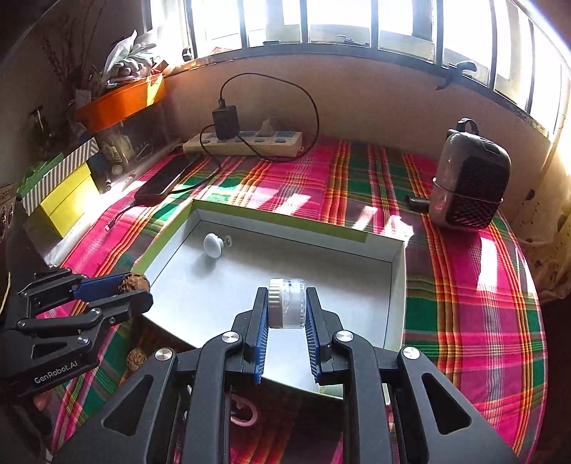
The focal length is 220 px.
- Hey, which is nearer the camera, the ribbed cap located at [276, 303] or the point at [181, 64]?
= ribbed cap located at [276, 303]
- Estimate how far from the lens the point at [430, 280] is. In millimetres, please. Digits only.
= 195
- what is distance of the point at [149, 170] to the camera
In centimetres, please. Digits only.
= 41.7
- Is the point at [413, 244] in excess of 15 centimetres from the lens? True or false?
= true
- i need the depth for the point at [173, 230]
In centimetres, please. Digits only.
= 22.6
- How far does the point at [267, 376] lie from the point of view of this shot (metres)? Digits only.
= 0.147
